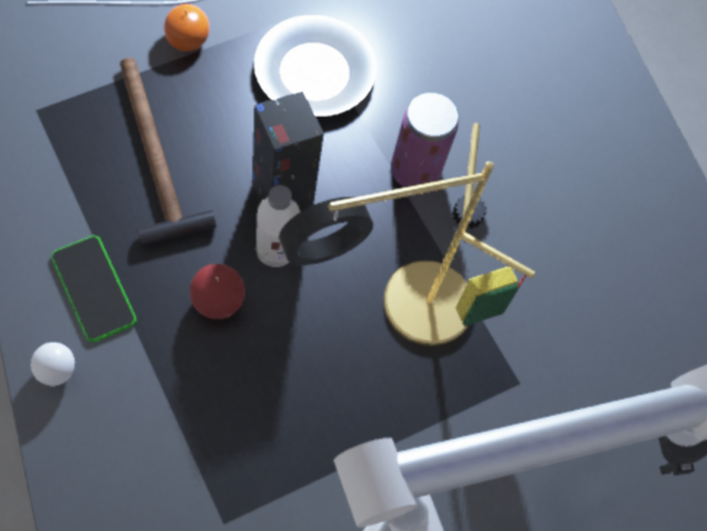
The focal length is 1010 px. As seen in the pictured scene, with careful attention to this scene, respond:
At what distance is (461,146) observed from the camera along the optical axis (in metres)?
1.56

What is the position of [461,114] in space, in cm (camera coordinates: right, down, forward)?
(16.6, -23.4, 158.5)

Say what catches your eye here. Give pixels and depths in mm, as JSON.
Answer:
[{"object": "phone", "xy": [94, 289], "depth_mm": 1386}, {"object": "hammer", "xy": [159, 169], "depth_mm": 1458}, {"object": "sponge", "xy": [487, 296], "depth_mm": 1235}]

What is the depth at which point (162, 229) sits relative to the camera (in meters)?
1.42

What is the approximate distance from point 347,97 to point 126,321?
0.49 meters

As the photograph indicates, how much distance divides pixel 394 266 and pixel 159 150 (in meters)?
0.38

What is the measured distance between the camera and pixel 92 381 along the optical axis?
133.8 centimetres

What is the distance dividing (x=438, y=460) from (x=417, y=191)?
317 millimetres

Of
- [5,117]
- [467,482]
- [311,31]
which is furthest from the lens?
[311,31]

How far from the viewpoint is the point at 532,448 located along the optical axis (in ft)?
2.97

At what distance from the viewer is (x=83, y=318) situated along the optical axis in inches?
53.77

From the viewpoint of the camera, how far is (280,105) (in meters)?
1.31

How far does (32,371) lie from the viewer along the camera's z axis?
51.10 inches

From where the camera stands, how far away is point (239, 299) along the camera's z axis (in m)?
1.36

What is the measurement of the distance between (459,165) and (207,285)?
0.45 metres

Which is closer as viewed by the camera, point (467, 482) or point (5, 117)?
point (467, 482)

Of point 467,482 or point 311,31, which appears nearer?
point 467,482

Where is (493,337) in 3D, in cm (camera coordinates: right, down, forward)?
(19.5, 10.1, 142.9)
